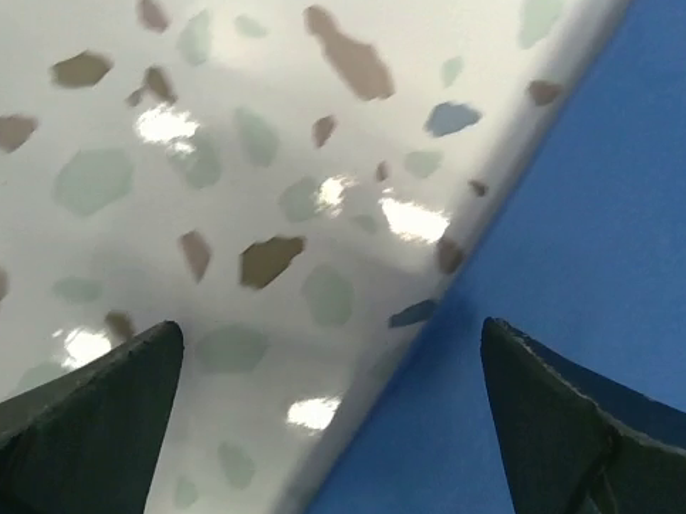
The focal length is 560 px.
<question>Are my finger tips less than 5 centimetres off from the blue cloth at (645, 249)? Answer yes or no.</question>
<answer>No.</answer>
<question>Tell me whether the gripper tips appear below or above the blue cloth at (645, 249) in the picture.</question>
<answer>Below.</answer>
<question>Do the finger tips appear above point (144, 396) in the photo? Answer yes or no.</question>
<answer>Yes.</answer>
